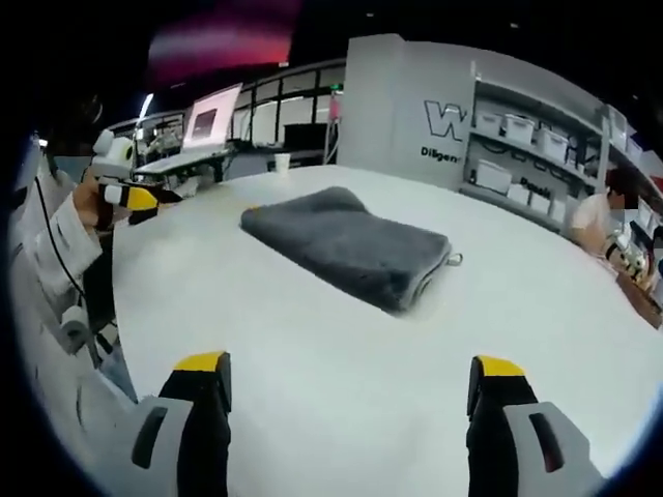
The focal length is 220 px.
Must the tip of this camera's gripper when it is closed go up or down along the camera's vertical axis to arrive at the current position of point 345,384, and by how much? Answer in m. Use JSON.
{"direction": "down", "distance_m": 0.047}

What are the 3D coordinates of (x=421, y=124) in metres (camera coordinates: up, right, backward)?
(1.655, 0.965, -2.278)

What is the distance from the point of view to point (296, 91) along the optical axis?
132.27 inches

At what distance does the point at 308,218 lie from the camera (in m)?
0.35

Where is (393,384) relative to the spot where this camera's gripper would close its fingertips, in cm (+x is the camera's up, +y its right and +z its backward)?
(-5.0, 2.9, -2.8)

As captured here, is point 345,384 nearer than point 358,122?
Yes

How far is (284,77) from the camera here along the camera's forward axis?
10.857 ft

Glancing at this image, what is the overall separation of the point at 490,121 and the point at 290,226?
2310 mm

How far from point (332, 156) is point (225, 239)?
2808 mm

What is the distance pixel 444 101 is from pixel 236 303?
2.96 meters

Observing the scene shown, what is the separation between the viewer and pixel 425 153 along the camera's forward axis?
242.5cm

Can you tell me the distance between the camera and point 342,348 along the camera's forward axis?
7.29 inches

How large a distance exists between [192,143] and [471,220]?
1.04 metres

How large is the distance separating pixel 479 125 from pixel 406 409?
2404mm

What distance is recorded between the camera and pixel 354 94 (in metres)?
2.36

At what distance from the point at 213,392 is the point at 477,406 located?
0.347ft

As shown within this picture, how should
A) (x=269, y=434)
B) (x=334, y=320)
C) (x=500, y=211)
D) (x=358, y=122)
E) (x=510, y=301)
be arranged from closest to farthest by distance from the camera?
(x=269, y=434), (x=334, y=320), (x=510, y=301), (x=500, y=211), (x=358, y=122)

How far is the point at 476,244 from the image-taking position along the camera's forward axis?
0.42 meters

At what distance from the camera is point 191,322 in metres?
0.18

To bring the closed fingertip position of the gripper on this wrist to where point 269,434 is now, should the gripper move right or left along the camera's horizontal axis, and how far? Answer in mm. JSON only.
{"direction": "left", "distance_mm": 63}

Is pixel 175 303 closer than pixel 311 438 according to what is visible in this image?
No

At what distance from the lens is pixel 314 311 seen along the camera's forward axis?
22.3cm

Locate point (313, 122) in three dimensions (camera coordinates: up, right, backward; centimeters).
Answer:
(249.0, -57.5, -351.3)

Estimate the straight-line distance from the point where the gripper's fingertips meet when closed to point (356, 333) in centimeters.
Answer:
7.7

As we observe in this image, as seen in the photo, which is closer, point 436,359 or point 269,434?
point 269,434

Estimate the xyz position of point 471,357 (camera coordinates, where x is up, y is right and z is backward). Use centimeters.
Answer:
(-10.2, 12.8, -17.7)

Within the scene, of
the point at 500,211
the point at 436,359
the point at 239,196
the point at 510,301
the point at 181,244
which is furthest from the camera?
the point at 500,211
